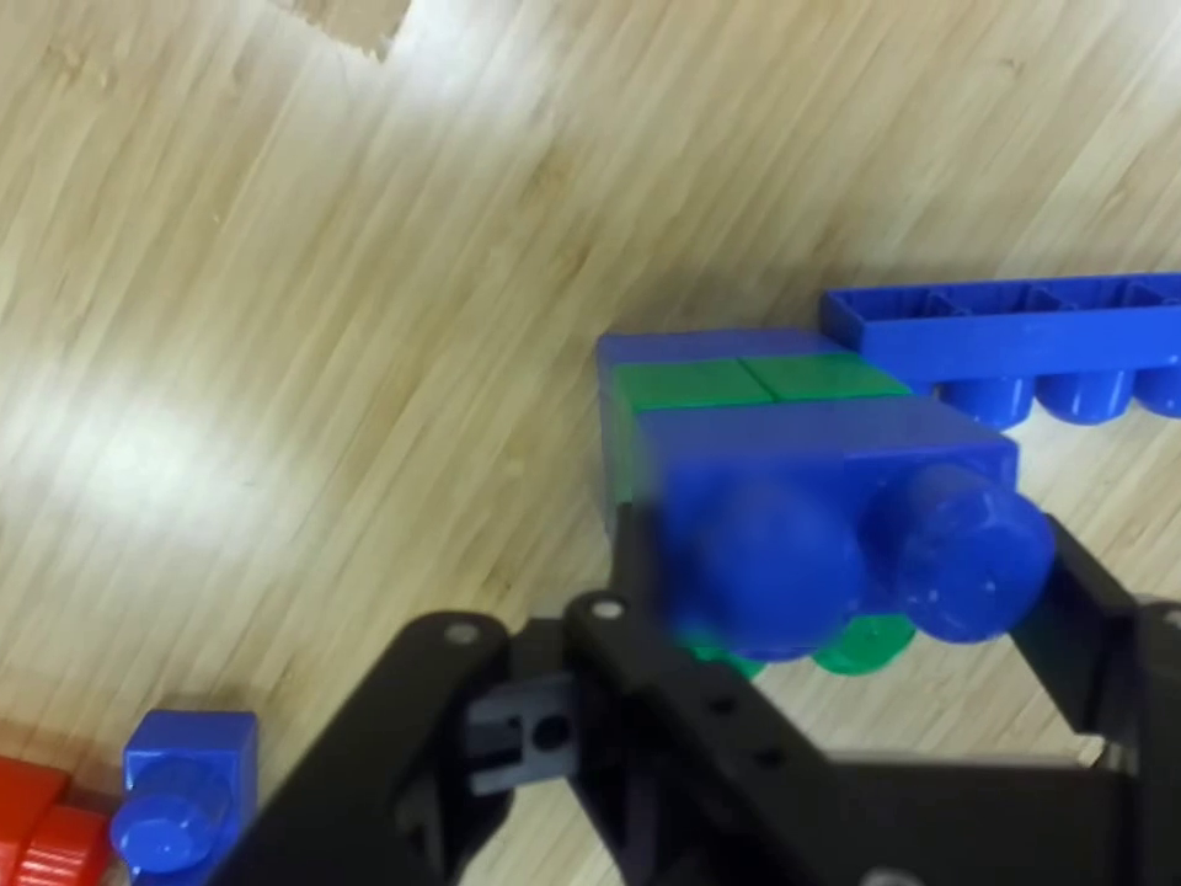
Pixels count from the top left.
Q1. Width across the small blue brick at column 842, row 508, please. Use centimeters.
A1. approx. 6.1 cm

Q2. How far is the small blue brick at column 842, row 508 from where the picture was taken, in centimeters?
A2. approx. 15.2 cm

